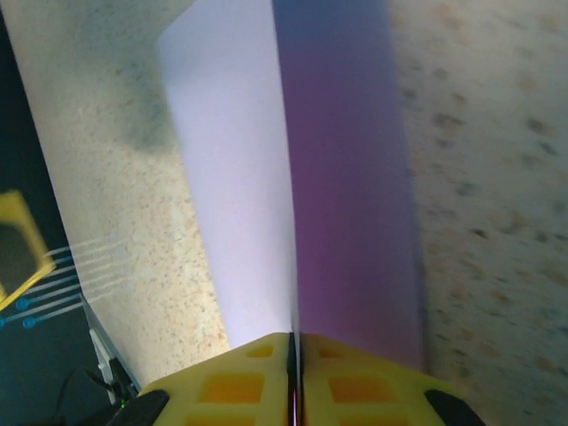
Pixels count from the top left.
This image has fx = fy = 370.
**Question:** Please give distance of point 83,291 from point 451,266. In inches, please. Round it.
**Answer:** Around 27 inches, point to point.

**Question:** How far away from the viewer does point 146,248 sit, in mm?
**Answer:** Approximately 244 millimetres.

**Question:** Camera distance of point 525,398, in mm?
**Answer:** 67 millimetres from the camera.

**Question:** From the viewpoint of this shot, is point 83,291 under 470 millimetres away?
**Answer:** no

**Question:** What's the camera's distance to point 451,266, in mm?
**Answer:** It's 73 millimetres away.

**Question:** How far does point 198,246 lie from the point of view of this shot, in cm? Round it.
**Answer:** Approximately 17 centimetres.

